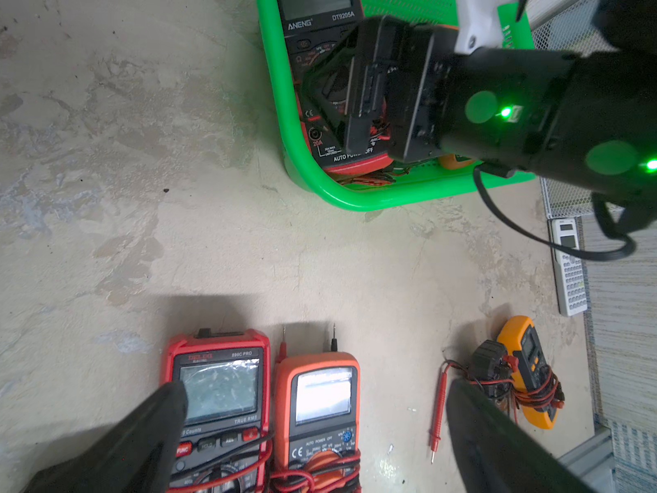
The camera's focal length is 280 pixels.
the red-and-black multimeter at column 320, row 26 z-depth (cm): 22.4
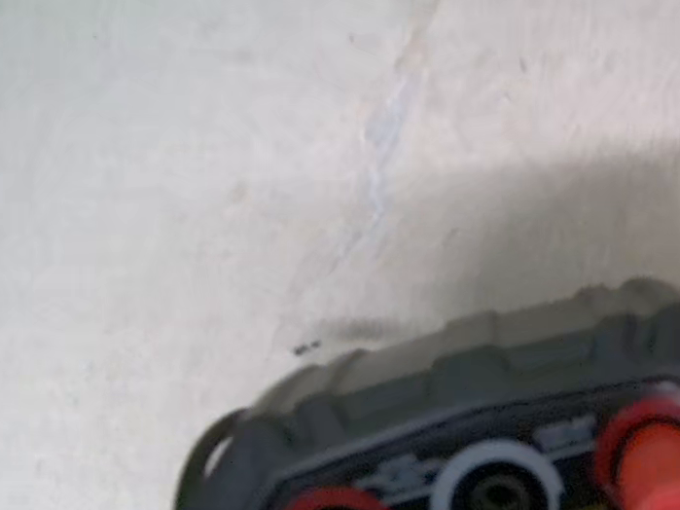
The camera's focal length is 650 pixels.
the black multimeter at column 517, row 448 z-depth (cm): 6.6
